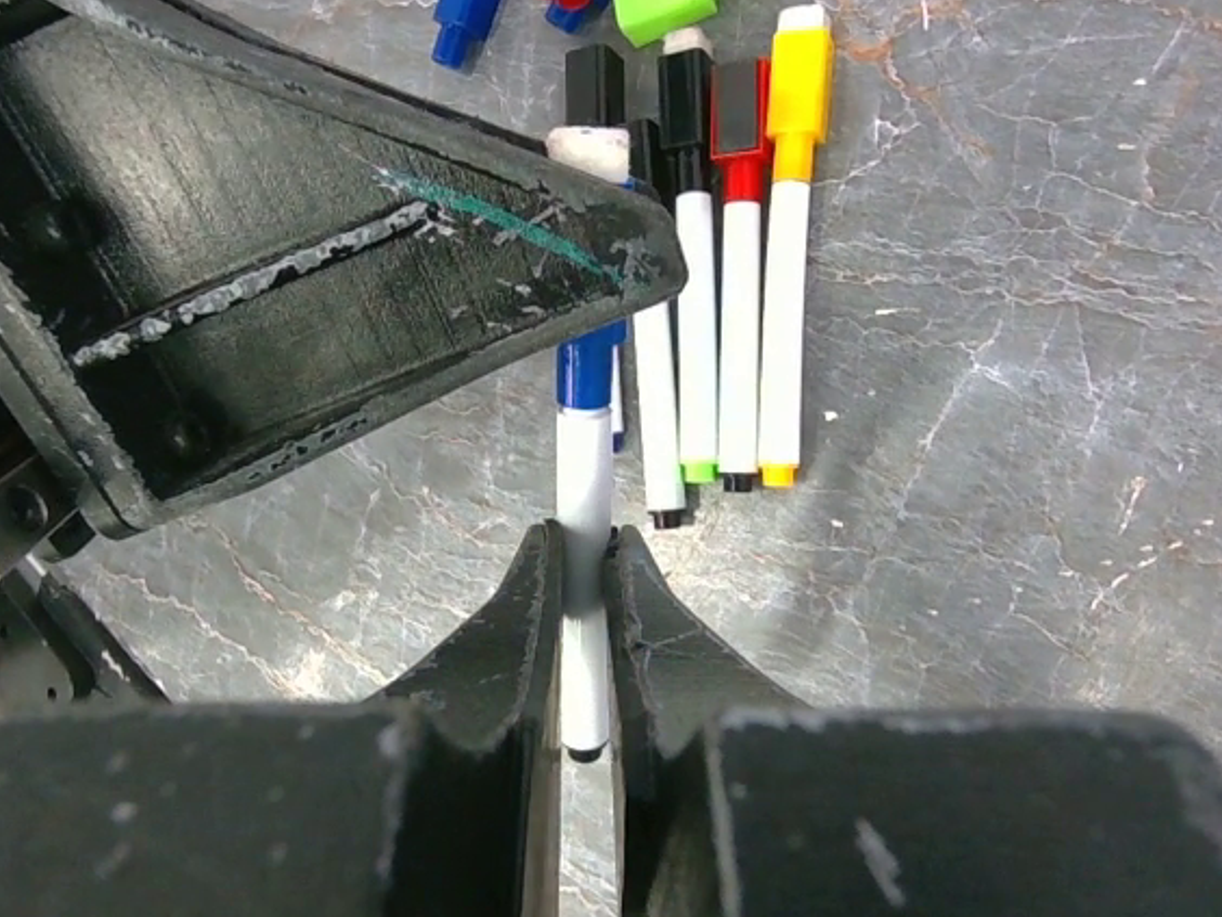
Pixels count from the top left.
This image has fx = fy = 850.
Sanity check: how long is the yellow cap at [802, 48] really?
~4.0 cm
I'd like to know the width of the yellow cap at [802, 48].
~1.4 cm
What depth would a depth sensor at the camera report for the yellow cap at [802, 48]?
~19.5 cm
